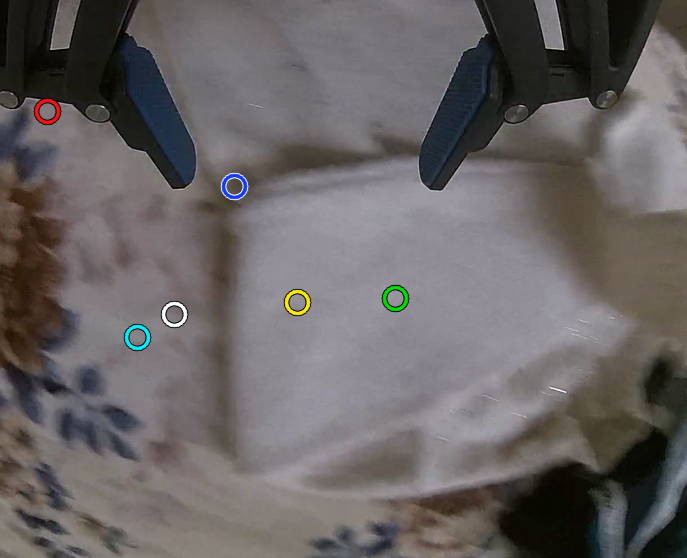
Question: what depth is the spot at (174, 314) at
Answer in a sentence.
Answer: From the lens, the spot at (174, 314) is about 0.194 m away.

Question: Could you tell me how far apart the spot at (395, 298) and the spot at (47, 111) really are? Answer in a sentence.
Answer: The segment joining the spot at (395, 298) and the spot at (47, 111) has a length of 0.299 m.

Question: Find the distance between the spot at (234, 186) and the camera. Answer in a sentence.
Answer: The depth of the spot at (234, 186) is 0.200 m.

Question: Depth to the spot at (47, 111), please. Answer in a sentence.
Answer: The z-distance from the camera to the spot at (47, 111) is 0.167 m.

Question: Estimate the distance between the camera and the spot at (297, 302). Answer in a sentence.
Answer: Looking through the camera, the spot at (297, 302) is about 0.198 m away.

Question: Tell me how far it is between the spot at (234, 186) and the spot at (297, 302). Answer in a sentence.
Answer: Between the spot at (234, 186) and the spot at (297, 302), the distance is 0.082 m.

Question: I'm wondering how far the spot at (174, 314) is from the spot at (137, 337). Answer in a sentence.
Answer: Between the spot at (137, 337) and the spot at (174, 314), the distance is 0.031 m.

